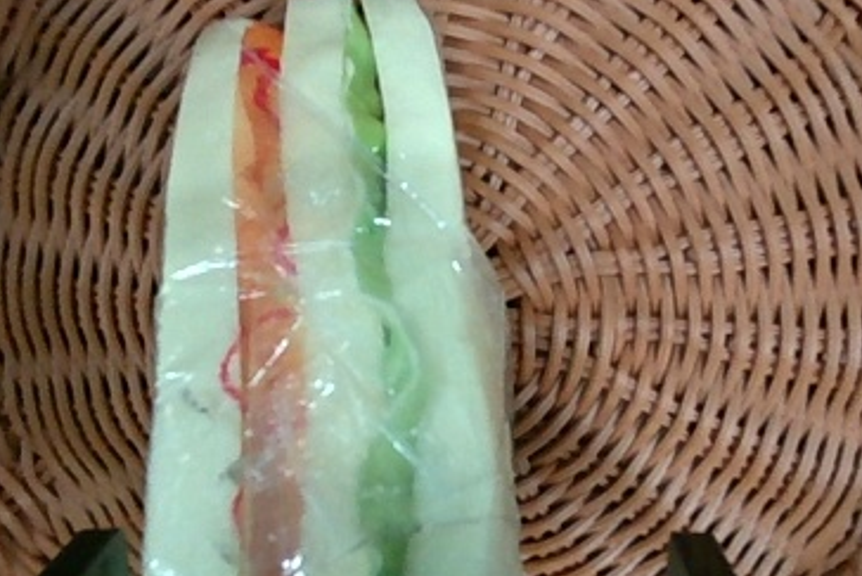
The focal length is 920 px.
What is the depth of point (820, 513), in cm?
20.1
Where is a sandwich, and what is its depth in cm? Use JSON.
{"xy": [330, 456], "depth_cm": 12.7}
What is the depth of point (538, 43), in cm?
19.5
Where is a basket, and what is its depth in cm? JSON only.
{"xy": [846, 145], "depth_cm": 19.0}
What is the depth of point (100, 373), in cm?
21.6
